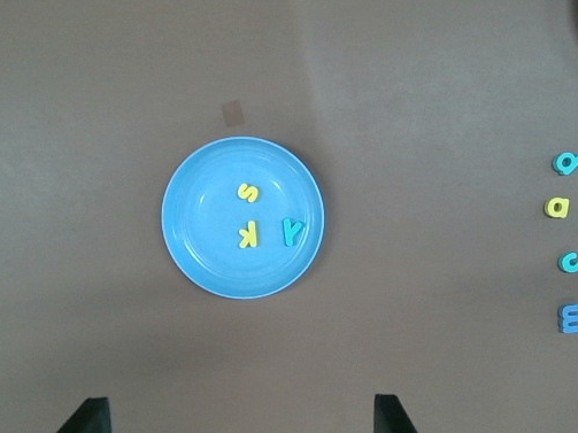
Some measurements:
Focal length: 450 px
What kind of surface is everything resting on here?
A plain grey-brown surface

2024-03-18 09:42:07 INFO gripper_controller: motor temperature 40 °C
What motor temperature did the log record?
40 °C

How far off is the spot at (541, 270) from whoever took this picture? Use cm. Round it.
About 57 cm.

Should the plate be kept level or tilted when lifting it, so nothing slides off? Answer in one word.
Level

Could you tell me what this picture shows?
A blue plate holding three small colourful letters sits on a plain grey-brown surface, with a few more letters along the right edge and dark gripper tips at the bottom.

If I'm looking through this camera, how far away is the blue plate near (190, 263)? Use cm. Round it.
About 55 cm.

